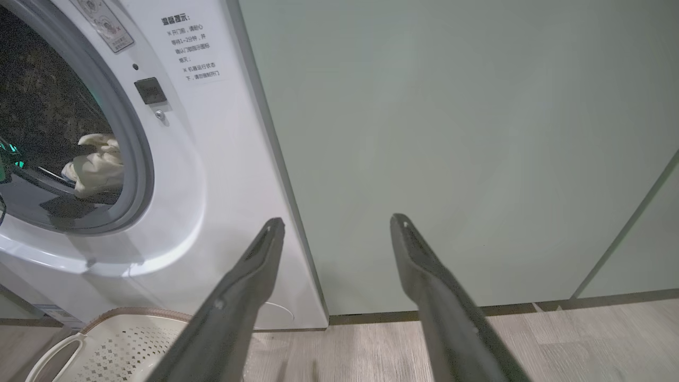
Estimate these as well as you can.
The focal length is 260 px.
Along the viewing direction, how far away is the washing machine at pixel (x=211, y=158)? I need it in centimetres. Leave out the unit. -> 26.3
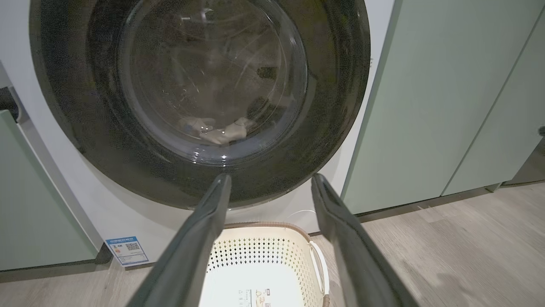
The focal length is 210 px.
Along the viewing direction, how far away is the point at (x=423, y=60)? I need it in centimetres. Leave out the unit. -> 40.5
